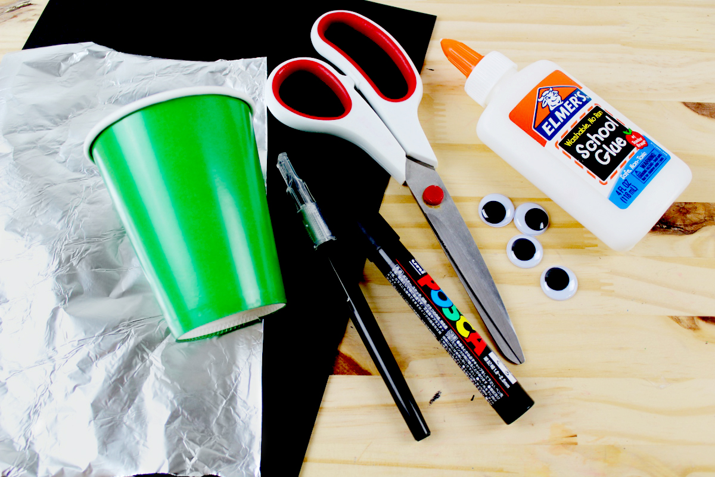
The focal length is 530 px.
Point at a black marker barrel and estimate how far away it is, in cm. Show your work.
Position in the image: (444, 319)
Opposite edges: (361, 219), (521, 414)
Size in the image = √((521 - 361)² + (414 - 219)²) = 252 px
True size ≈ 12.7 cm
Distance from the camera = focal length × true size / size in the image = 530 × 12.7 / 252 = 26.7 cm
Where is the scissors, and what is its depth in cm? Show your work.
Position in the image: (394, 150)
Opposite edges: (314, 24), (522, 362)
Size in the image = √((522 - 314)² + (362 - 24)²) = 397 px
True size ≈ 21.4 cm
Distance from the camera = focal length × true size / size in the image = 530 × 21.4 / 397 = 28.6 cm
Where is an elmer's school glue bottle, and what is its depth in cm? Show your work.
Position in the image: (572, 144)
Opposite edges: (442, 42), (661, 215)
Size in the image = √((661 - 442)² + (215 - 42)²) = 279 px
True size ≈ 14.5 cm
Distance from the camera = focal length × true size / size in the image = 530 × 14.5 / 279 = 27.5 cm
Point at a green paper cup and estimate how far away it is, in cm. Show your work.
Position in the image: (193, 207)
Opposite edges: (157, 95), (232, 329)
Size in the image = √((232 - 157)² + (329 - 95)²) = 246 px
True size ≈ 11.2 cm
Distance from the camera = focal length × true size / size in the image = 530 × 11.2 / 246 = 24.1 cm
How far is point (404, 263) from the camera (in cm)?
26.9
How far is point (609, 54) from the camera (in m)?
0.327
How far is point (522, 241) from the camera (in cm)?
29.2
